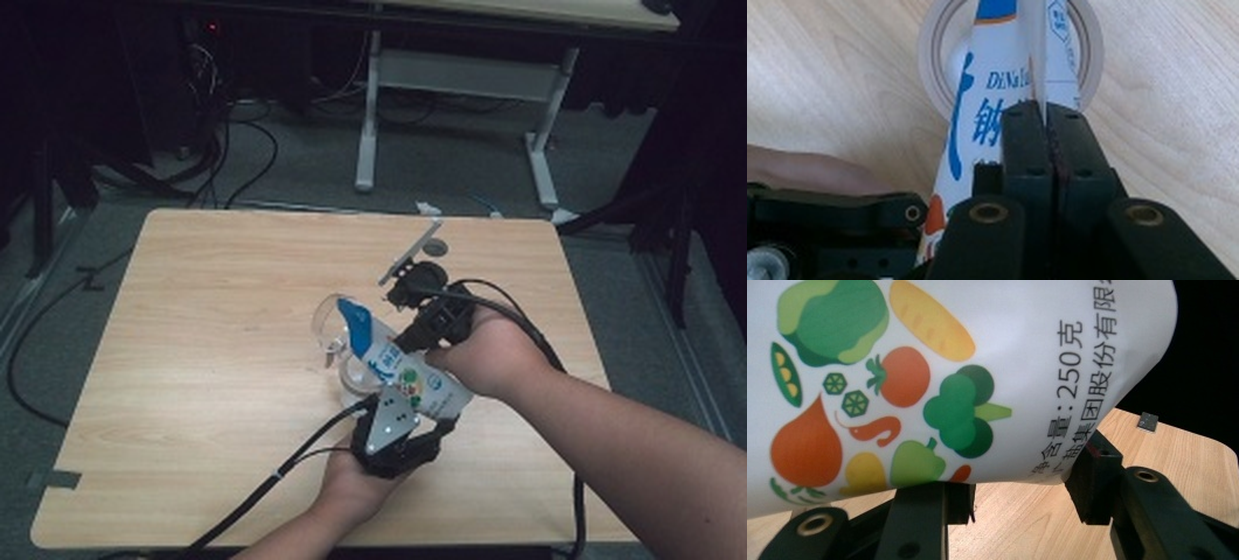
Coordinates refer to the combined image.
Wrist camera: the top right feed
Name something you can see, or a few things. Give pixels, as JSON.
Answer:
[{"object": "pouch", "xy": [998, 51]}]

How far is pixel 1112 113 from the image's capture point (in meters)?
0.285

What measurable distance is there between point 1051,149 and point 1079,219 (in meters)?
0.016

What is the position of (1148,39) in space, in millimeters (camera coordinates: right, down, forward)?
(97, -63, 284)

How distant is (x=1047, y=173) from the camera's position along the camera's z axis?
0.270 feet

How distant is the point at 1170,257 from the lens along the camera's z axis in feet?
0.209

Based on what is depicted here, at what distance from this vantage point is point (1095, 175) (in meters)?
0.080

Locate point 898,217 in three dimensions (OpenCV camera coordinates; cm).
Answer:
(-3.2, 2.7, 16.0)

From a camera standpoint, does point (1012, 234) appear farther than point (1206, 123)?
No

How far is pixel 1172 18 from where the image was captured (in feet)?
0.930

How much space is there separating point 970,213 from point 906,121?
22.1 centimetres

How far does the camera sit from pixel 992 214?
74 millimetres

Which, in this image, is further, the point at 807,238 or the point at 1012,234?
the point at 807,238

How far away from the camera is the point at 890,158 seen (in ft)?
0.947

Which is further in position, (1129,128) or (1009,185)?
(1129,128)

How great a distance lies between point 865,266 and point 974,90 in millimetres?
70

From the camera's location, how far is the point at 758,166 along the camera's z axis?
0.184m
